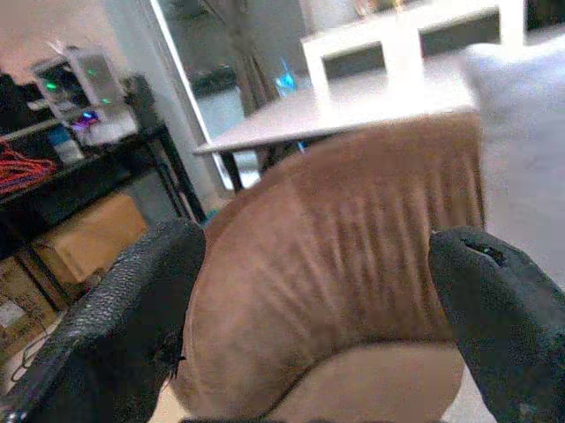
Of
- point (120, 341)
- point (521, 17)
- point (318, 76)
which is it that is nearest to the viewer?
point (120, 341)

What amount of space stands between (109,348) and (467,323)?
7.2 cm

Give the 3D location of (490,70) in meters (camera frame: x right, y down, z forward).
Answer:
(0.144, -0.099, 0.253)

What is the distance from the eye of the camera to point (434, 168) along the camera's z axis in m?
0.586

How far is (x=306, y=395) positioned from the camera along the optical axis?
62.6cm

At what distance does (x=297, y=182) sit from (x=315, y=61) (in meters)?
0.891

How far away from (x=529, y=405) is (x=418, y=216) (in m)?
0.560

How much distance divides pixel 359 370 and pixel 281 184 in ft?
1.187

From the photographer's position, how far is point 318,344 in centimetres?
67.1

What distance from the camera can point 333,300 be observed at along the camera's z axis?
0.656 m

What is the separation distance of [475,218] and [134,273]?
583mm

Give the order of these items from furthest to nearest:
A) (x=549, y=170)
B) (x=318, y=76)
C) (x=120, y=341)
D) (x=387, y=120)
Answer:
1. (x=318, y=76)
2. (x=387, y=120)
3. (x=549, y=170)
4. (x=120, y=341)

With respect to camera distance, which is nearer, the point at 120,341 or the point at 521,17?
the point at 120,341

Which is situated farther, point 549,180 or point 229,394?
point 229,394

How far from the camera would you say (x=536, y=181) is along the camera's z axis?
25.9 cm

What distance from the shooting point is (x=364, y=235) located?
62.6 centimetres

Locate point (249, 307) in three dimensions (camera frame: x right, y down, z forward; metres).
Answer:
(-0.061, 0.160, 0.601)

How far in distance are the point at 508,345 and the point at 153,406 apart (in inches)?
2.76

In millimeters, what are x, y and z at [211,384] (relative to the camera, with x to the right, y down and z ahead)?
(-116, 270, 560)

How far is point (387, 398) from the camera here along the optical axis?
0.566 meters

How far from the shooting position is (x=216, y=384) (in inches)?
22.18

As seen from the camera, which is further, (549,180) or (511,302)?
(549,180)

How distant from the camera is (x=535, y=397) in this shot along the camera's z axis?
0.199 feet
